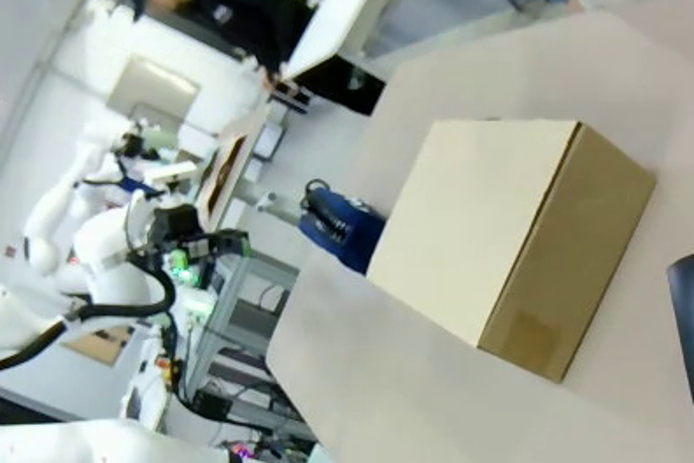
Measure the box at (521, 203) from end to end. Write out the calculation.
Real size ≈ 18.1 cm
Endpoints: (459, 335), (560, 121)
Size in pixels = √((560 - 459)² + (335 - 121)²) = 237 px
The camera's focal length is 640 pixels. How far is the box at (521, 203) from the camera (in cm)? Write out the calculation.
Distance from the camera = focal length × real size / size in pixels = 640 × 18.1 / 237 = 48.9 cm
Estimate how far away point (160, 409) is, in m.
2.31
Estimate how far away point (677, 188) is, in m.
0.46
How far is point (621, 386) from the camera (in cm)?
44.0
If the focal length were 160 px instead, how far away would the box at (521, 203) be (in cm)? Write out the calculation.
Distance from the camera = focal length × real size / size in pixels = 160 × 18.1 / 237 = 12.2 cm
